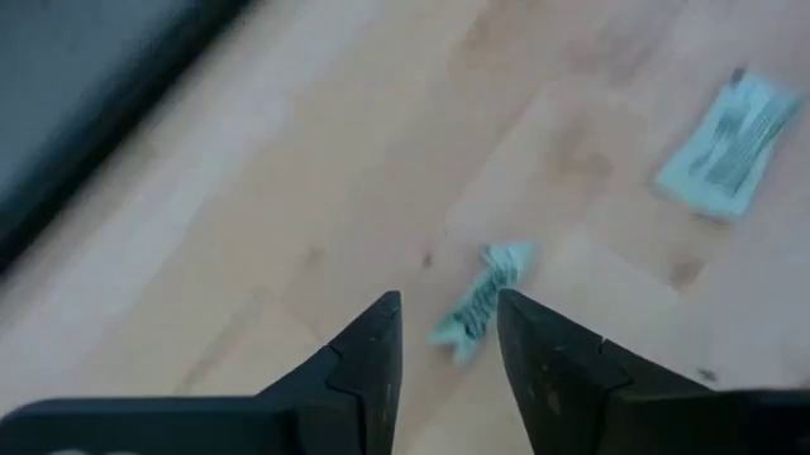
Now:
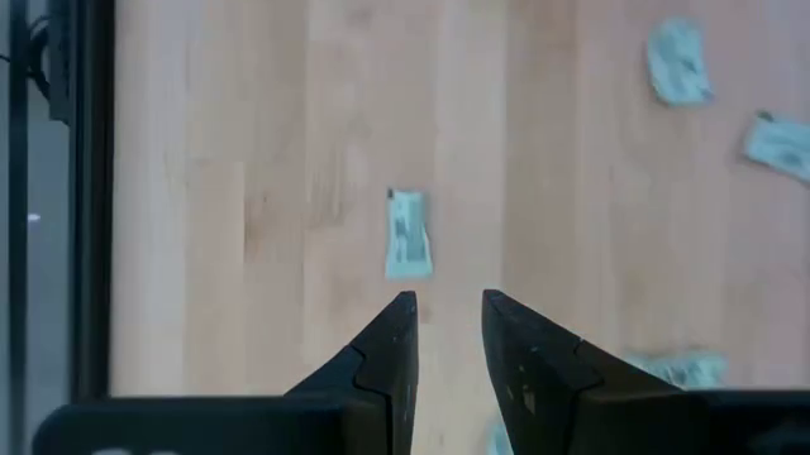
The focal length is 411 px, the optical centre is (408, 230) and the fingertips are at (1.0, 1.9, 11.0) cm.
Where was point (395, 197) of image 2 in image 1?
[742, 84]
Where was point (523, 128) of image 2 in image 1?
out of view
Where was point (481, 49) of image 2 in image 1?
out of view
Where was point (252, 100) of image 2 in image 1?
out of view
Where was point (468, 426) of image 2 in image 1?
out of view
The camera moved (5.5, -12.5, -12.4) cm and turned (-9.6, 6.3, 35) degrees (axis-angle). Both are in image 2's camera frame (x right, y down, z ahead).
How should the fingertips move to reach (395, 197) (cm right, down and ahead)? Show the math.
Same point in image 1: (742, 84)
Lens distortion: small
With the camera's turn undone = (742, 84) rotated by (9.6, -6.3, -35) degrees = (541, -148)
Shift in y = -148 − 197 = -345 px
Pixels from centre = -148 − 230 = -378 px
Depth = (focal length × move down − pixels from centre × move ahead) ÷ shift = (411 × (-12.5) − (-378) × (-12.4)) ÷ (-345) = (-5137.5 − 4687.2) ÷ (-345) = -9824.7 ÷ (-345) = 28.5 cm
Right of the camera = (x − centre x) × depth ÷ focal length = (395 − 408) × 28.5 ÷ 411 = -0.9 cm
Down from the camera = (y − centre y) × depth ÷ focal length = (197 − 230) × 28.5 ÷ 411 = -2.3 cm
Offset = (right, down, depth) − fingertips = (-0.9, -2.3, 28.5) − (1.0, 1.9, 11.0) = (-1.9, -4.2, 17.5) cm
Between the fingers? no
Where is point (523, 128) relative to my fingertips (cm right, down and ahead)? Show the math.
Same point in image 1: out of view, so can't triangulate
Estimated depth ≈ 27.5 cm
Right of the camera = (x − centre x) × depth ÷ focal length = (523 − 408) × 27.5 ÷ 411 = 7.7 cm
Down from the camera = (y − centre y) × depth ÷ focal length = (128 − 230) × 27.5 ÷ 411 = -6.8 cm
Offset = (right, down, depth) − fingertips = (7.7, -6.8, 27.5) − (1.0, 1.9, 11.0) = (6.7, -8.7, 16.5) cm
Between the fingers? no
